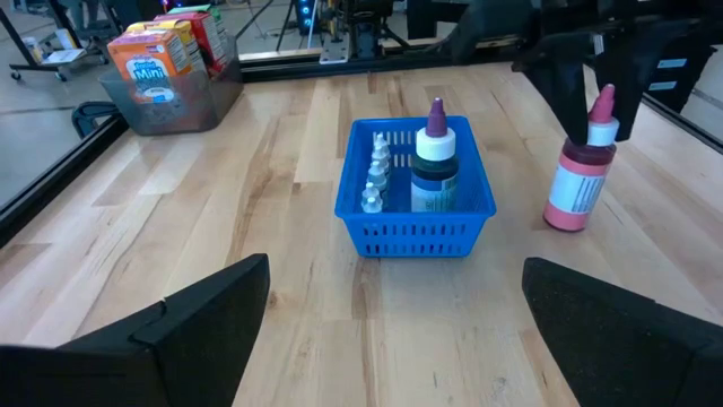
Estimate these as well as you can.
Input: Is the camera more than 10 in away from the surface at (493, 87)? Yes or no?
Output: yes
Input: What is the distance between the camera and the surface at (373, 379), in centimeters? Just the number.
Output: 22.5
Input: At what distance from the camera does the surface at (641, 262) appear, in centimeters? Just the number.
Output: 27.7
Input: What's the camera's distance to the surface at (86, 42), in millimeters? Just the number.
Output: 3558
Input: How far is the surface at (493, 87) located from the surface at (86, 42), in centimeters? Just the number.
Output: 443.7
